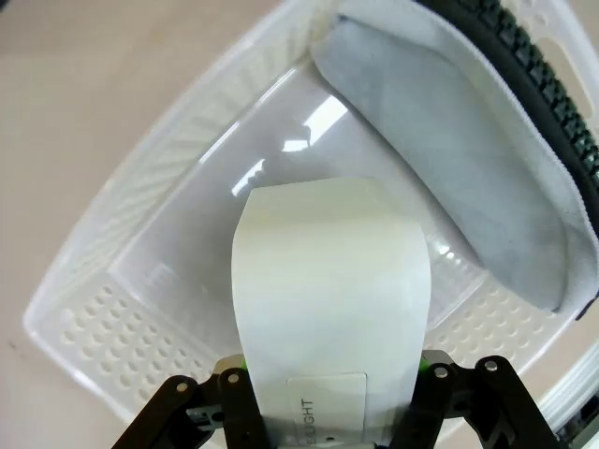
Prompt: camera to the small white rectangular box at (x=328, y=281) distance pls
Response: The camera is 0.071m from the small white rectangular box at (x=328, y=281).

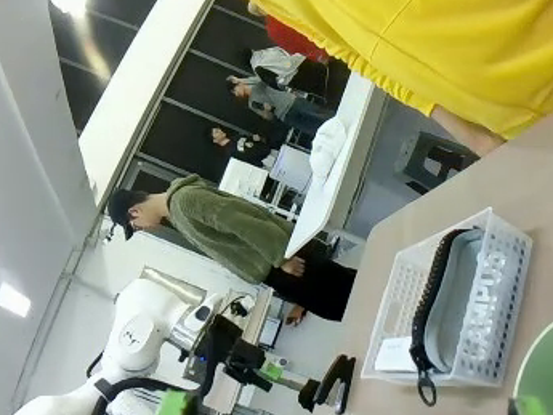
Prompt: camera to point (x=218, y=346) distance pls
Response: The camera is 1.061m from point (x=218, y=346).

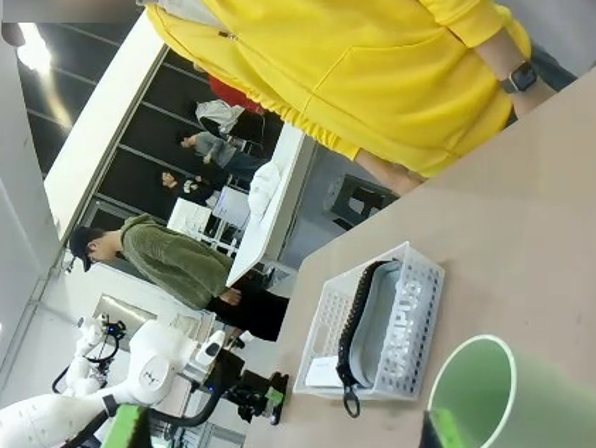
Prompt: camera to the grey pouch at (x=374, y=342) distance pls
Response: The camera is 0.662m from the grey pouch at (x=374, y=342).

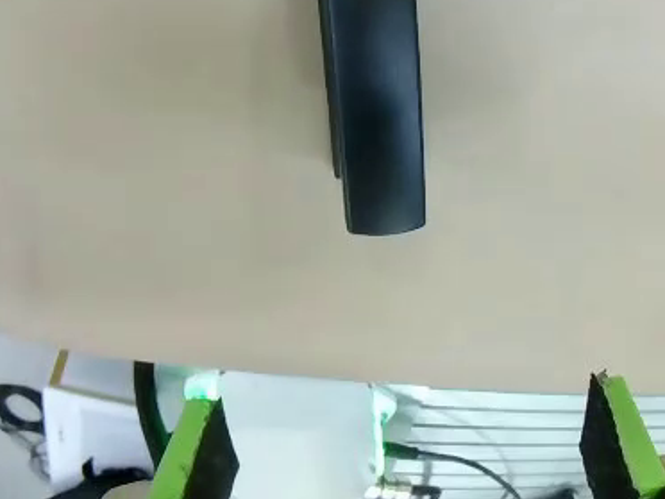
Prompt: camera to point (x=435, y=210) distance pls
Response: The camera is 0.291m from point (x=435, y=210).

